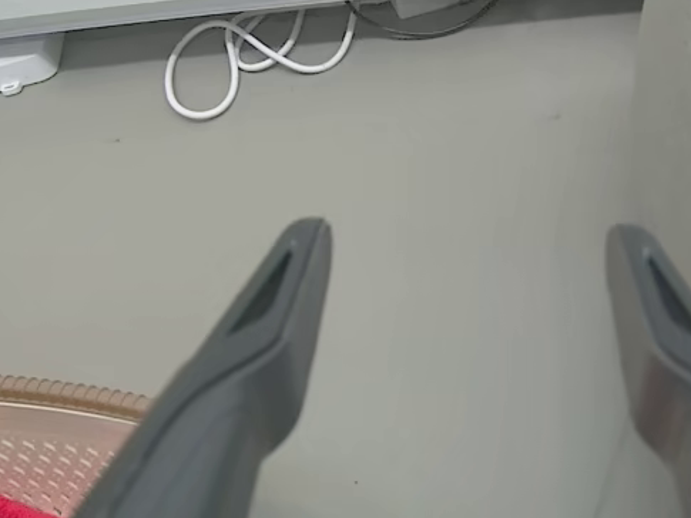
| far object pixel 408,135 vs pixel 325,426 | Pixel 408,135 |
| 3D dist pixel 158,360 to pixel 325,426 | 140 mm |
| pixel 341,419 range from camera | 471 mm |
